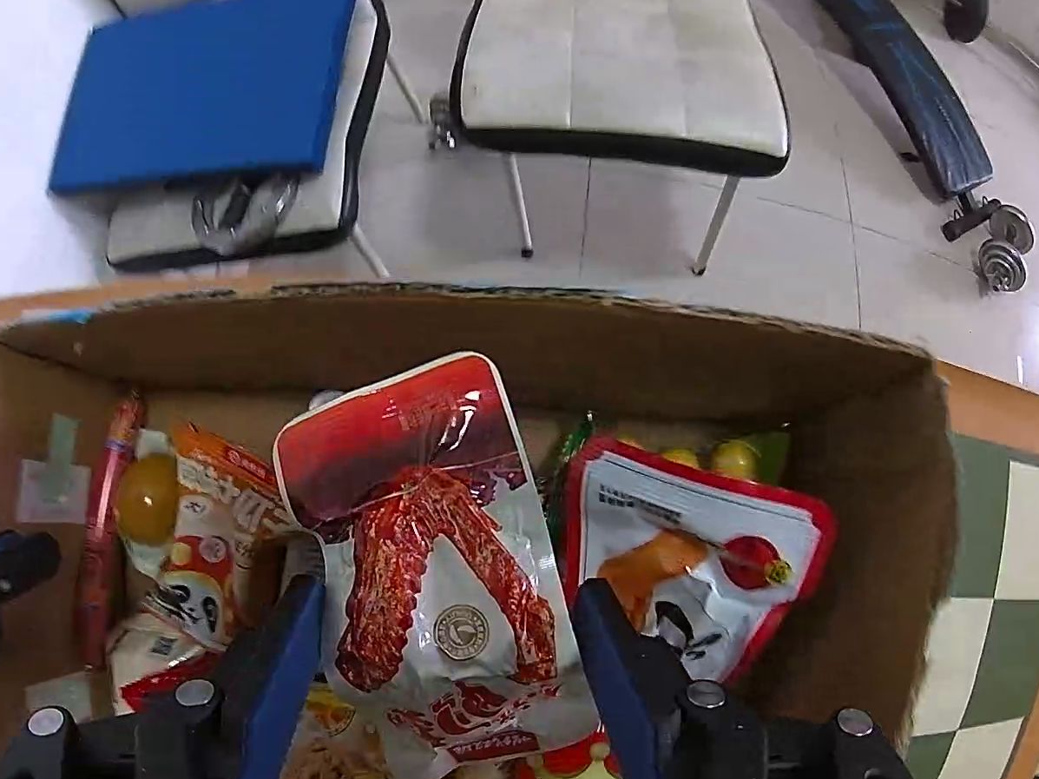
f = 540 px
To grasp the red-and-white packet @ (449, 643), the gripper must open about 5.1 centimetres.
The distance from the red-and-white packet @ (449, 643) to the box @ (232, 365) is 14.4 centimetres.
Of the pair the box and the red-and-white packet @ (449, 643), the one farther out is the box.
